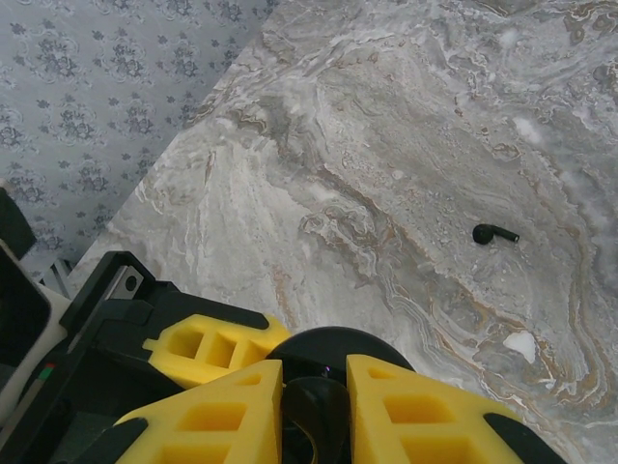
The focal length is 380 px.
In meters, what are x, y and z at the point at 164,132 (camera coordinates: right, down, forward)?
(-0.241, -0.165, 0.622)

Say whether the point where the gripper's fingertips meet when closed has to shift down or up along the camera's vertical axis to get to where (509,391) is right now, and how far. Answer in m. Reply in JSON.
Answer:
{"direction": "down", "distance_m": 0.074}

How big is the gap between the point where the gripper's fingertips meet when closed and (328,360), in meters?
0.006

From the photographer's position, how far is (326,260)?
0.364 metres

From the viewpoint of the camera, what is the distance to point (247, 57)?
0.568 metres

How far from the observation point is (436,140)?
35.8 centimetres

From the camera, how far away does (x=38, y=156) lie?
1.698 ft

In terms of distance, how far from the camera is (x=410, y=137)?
37.3 cm

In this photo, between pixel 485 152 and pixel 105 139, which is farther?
pixel 105 139

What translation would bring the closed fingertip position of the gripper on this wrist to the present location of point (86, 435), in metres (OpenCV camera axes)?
(-0.065, 0.023, 0.013)

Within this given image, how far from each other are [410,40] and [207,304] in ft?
1.344

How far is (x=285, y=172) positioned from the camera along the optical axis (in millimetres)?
436

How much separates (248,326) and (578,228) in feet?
0.869

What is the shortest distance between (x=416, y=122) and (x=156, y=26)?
412 mm

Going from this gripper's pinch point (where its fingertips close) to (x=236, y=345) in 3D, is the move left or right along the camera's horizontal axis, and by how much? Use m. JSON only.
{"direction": "left", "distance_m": 0.025}

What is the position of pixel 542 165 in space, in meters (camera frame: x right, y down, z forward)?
(0.188, -0.054, 0.303)

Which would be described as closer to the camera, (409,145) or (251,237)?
(409,145)

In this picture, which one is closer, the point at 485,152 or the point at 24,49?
the point at 485,152

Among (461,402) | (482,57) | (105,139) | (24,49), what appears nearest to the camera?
(461,402)

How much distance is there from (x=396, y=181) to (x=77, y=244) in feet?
1.735

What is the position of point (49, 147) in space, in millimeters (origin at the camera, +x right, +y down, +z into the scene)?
(-364, -119, 522)

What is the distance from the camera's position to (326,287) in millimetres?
353

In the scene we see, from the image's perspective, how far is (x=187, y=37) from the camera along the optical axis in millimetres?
576

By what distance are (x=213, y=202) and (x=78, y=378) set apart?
1.217ft

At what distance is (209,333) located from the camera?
124 millimetres

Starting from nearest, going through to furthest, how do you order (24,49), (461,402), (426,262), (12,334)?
1. (461,402)
2. (12,334)
3. (426,262)
4. (24,49)

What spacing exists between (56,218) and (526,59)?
64.5cm
